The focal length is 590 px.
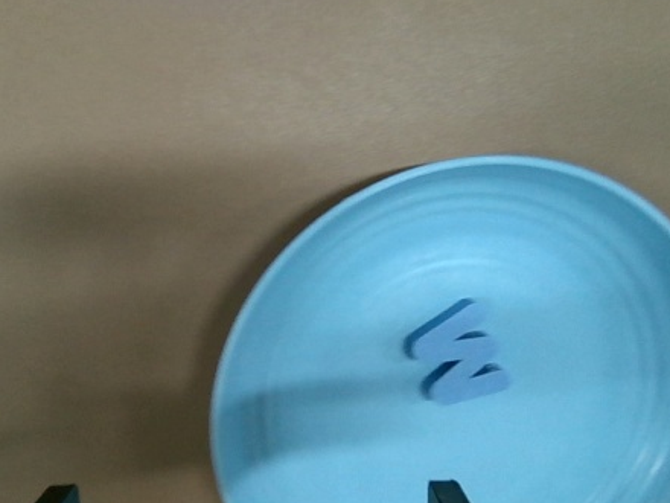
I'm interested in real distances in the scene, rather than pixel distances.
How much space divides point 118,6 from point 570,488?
0.259 metres

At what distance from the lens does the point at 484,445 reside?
0.244m

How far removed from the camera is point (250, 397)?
21.8 centimetres

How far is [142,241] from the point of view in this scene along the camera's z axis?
8.52 inches

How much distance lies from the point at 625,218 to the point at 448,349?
3.10 inches

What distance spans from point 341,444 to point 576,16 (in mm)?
185

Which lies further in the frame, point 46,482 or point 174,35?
point 46,482

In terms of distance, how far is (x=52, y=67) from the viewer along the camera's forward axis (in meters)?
0.202

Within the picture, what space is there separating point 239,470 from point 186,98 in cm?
13.9

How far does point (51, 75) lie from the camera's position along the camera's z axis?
20.3 centimetres

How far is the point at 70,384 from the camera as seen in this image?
221mm

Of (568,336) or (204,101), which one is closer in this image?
(204,101)

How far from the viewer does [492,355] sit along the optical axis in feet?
0.752

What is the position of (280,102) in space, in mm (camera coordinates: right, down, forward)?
(-20, -54, 215)

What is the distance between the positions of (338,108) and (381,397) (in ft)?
0.368

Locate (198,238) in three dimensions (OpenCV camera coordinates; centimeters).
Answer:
(-5.1, -0.5, 21.9)

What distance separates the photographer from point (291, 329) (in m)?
0.220

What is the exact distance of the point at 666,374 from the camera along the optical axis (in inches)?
9.48

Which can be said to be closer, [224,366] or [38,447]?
[224,366]

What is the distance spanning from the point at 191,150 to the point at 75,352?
9.0 cm

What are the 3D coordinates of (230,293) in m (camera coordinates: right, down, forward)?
(-0.040, 0.016, 0.224)
